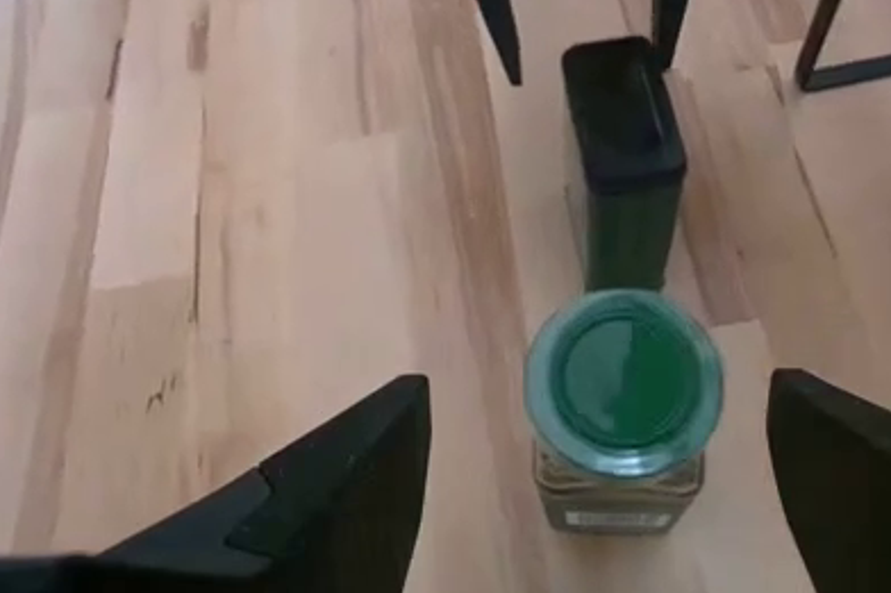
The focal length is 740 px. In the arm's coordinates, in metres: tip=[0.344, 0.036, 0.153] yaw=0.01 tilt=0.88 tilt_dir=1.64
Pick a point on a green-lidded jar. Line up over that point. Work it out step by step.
Green-lidded jar: pixel (623, 380)
Spot straight below the gripper: (603, 499)
Gap right in the image ~ 0.005 m
Gap up in the image ~ 0.025 m
Image right, in the arm's axes = (cos(yaw), sin(yaw)) = (cos(0.01), sin(0.01)) = (1.000, 0.010)
Image up, in the arm's axes = (-sin(yaw), cos(yaw)) = (-0.010, 1.000)
Move = gap right * image right + gap up * image up = 0.005 * (1.000, 0.010) + 0.025 * (-0.010, 1.000) = (0.005, 0.025) m
Goal = tip + move = (0.344, 0.036) + (0.005, 0.025) = (0.349, 0.061) m
Length of the move = sqrt(0.005**2 + 0.025**2) = 0.025 m
Lined up already (within 0.02 m)? 0.025 >= 0.02, so no
